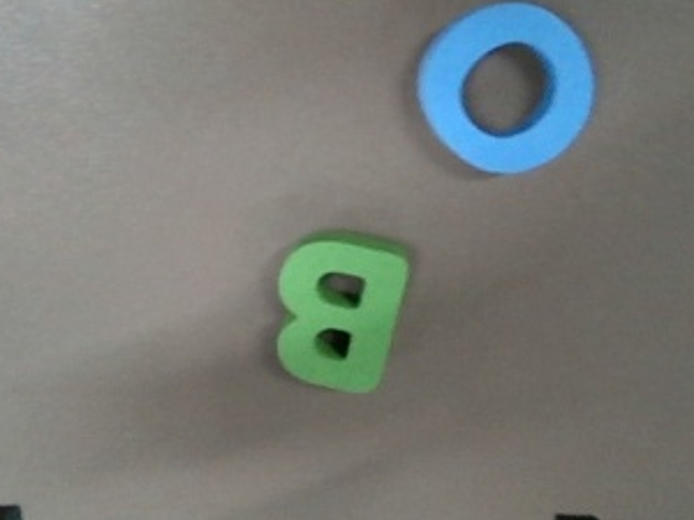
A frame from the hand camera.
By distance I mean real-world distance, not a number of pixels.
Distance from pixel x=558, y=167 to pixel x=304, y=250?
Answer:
55 mm
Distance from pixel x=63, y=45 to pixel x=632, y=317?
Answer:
131 mm
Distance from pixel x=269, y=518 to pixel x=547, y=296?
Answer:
79 mm
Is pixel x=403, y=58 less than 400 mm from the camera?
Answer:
yes
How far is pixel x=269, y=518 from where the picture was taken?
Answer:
205 mm
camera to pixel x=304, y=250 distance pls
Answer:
180 mm
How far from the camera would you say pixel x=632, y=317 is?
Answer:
194 mm
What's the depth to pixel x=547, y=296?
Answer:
192 mm
